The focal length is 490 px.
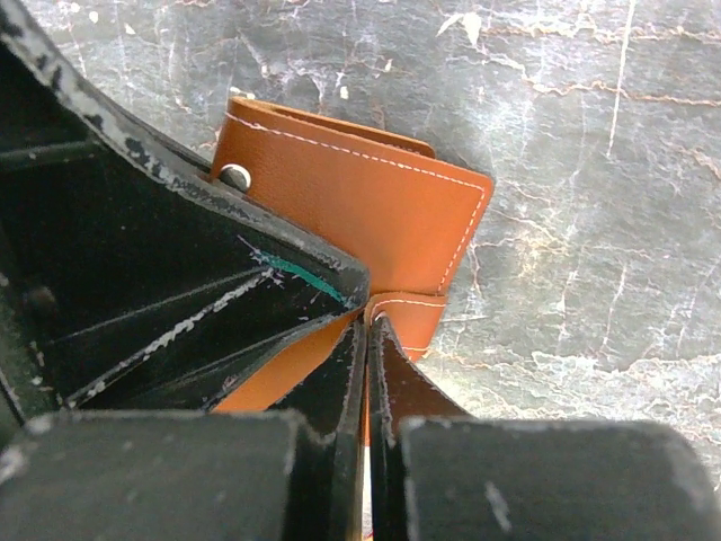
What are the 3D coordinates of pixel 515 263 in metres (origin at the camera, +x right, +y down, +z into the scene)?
(0.049, -0.002, 0.154)

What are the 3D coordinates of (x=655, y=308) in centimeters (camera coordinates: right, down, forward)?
(9.2, 1.2, 14.9)

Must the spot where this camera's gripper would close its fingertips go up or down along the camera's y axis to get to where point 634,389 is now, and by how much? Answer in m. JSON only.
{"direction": "down", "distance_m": 0.022}

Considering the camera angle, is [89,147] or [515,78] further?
[515,78]

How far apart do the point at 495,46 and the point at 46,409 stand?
0.139 metres

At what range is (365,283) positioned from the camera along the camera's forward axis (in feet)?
0.437

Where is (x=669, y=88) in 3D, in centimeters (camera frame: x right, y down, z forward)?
(8.7, -5.1, 13.4)

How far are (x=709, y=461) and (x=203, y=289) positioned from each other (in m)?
0.169

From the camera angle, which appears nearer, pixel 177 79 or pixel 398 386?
pixel 398 386

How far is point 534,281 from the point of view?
15.4cm

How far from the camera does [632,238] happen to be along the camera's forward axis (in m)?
0.145

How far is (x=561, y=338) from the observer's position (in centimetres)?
15.7

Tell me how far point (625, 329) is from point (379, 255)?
0.084 m

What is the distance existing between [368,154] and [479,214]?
0.042 m

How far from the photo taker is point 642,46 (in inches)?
5.21

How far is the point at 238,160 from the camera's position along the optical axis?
0.346ft

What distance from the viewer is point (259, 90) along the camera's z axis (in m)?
0.157

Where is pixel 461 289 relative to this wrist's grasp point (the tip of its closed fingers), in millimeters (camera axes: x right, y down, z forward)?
(32, -11, 11)

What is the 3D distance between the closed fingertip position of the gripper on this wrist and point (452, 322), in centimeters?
3.3

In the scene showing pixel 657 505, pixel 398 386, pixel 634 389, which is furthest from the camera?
pixel 634 389

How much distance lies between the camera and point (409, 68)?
0.480 feet

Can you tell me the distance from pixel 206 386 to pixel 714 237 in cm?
14.6

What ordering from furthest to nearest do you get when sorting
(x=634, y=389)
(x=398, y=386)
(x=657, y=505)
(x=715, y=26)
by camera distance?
(x=634, y=389) → (x=715, y=26) → (x=398, y=386) → (x=657, y=505)

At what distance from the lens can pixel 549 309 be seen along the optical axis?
156 mm

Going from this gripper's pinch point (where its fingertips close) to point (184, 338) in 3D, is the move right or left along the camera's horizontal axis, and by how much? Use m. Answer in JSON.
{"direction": "left", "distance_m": 0.038}

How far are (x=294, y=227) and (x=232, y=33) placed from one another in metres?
0.082
